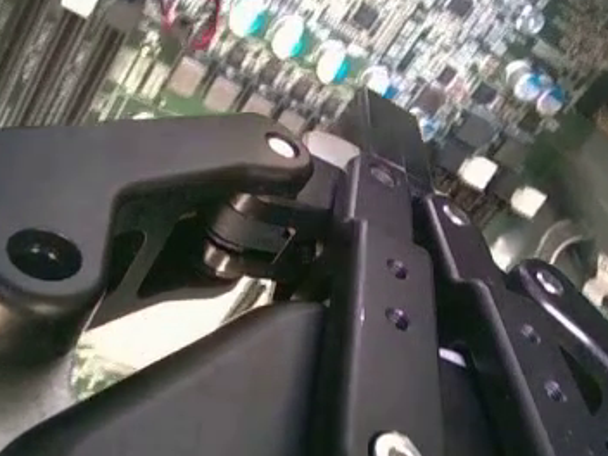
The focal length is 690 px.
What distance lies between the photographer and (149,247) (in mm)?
99

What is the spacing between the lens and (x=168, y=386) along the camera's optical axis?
7.0cm

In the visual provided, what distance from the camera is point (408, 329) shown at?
0.274 feet

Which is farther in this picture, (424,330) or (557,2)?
(557,2)

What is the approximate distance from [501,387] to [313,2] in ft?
0.40

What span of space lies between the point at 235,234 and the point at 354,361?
0.126 feet

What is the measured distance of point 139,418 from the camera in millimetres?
66

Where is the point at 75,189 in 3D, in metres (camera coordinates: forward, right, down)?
(0.079, -0.026, -0.005)

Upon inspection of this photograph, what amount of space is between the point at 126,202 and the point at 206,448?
0.03 m

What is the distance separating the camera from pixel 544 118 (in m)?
0.20

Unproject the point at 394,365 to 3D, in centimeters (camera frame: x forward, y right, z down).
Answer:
(7.7, 1.0, 1.5)

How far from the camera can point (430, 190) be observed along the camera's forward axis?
13.2 cm

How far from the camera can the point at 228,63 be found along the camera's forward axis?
184mm

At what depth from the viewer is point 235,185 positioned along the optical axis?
0.10 m

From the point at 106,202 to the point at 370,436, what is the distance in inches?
1.54

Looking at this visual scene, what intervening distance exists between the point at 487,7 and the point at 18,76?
4.99 inches

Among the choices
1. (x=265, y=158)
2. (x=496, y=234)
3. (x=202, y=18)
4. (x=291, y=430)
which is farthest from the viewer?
(x=496, y=234)

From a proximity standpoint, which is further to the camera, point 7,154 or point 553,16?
point 553,16

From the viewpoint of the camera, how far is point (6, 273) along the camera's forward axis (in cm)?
6.6

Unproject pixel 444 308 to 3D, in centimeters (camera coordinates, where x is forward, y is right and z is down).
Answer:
(10.5, 2.2, 1.2)

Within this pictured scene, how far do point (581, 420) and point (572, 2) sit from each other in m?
0.14

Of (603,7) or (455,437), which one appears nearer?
(455,437)

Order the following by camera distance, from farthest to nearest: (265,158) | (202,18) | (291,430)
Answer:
(202,18) → (265,158) → (291,430)
